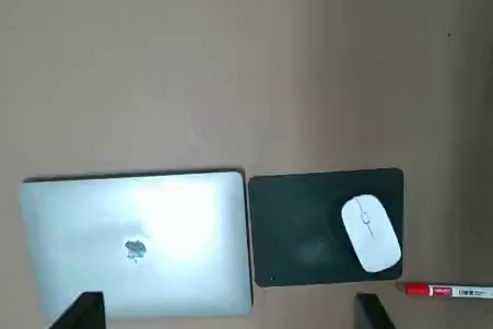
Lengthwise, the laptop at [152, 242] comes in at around 0.306 m.
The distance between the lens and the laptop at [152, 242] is 0.584 m.
